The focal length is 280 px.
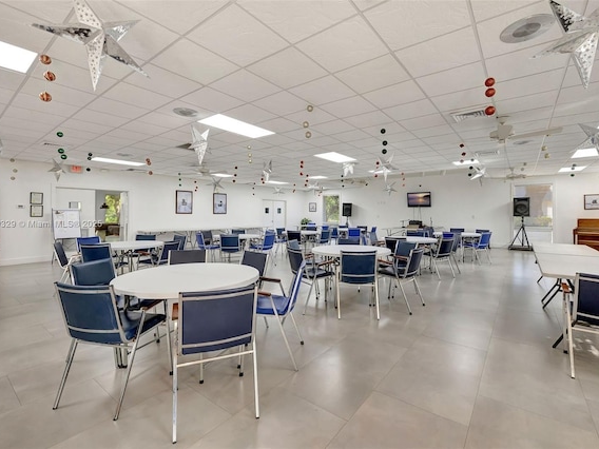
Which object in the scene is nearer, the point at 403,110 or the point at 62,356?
the point at 62,356

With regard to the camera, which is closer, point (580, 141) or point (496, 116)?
point (496, 116)

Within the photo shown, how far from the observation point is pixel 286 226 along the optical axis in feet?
53.0

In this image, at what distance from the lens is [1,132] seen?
17.1 feet

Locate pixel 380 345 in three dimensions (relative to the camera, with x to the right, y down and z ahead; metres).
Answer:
(0.81, 1.22, 2.86)

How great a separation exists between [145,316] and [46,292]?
13.6 ft

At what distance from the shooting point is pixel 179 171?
980cm

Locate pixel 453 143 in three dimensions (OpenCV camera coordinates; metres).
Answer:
(3.31, -1.73, 6.04)

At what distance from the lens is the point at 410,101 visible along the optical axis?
377cm

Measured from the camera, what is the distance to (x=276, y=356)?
2657 mm

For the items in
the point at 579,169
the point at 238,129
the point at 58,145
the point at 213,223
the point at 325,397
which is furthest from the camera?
the point at 213,223

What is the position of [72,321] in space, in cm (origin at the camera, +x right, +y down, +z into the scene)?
(-153, 66, 195)

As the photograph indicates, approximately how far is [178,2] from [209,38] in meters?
0.42

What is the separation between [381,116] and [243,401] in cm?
408

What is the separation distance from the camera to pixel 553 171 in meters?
9.57

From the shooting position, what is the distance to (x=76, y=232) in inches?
347

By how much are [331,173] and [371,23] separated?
26.1 feet

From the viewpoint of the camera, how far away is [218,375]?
2.37m

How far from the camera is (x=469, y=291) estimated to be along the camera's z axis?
4813mm

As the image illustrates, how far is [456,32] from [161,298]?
305 centimetres

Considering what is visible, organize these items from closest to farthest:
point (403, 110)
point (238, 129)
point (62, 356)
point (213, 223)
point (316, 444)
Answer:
point (316, 444) → point (62, 356) → point (403, 110) → point (238, 129) → point (213, 223)

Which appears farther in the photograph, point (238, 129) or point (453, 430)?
point (238, 129)

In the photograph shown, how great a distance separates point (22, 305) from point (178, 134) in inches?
140
